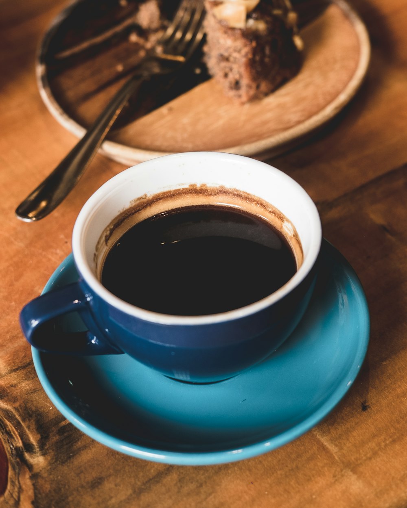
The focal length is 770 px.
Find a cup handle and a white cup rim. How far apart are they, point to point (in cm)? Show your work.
Cup handle: pixel (59, 339), depth ≈ 30.0 cm
White cup rim: pixel (181, 318), depth ≈ 26.7 cm
Difference in the image plane ≈ 5.0 cm
Depth difference = 30.0 − 26.7 = 3.3 cm
Distance = √(difference in the image plane² + depth difference²) = √(5.0² + 3.3²) = 6.0 cm
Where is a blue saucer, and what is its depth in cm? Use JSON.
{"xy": [228, 403], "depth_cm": 30.1}
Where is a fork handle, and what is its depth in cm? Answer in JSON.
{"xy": [75, 159], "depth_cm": 41.6}
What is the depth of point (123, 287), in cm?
31.4
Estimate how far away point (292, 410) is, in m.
0.293
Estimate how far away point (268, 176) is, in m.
0.318
